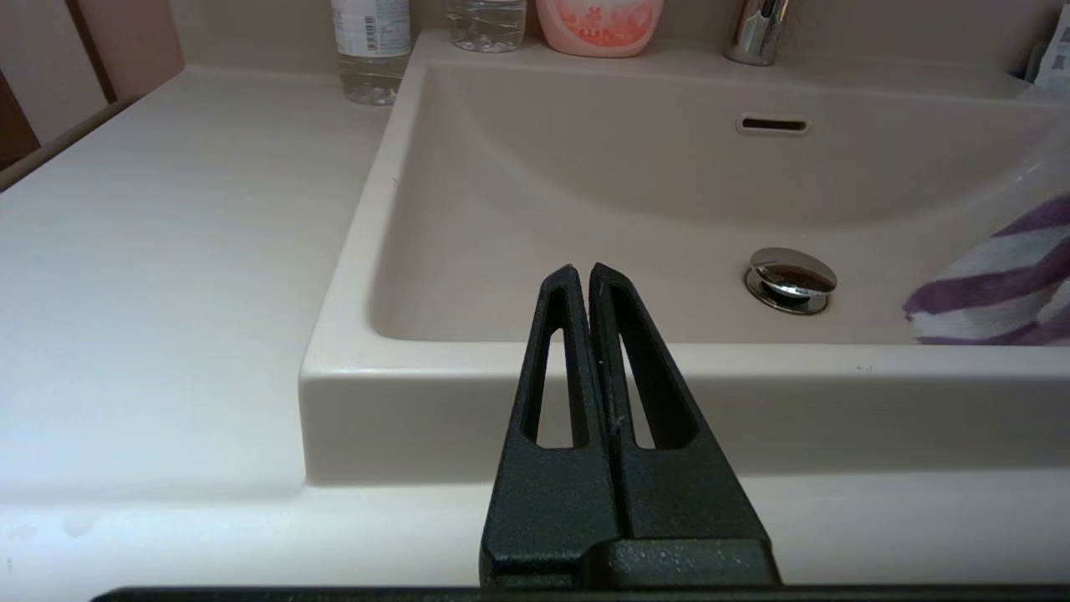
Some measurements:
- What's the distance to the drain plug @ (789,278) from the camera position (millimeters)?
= 410
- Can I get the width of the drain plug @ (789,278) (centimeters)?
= 5.8
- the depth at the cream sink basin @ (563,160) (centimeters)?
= 44.9
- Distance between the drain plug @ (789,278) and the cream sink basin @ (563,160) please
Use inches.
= 7.8
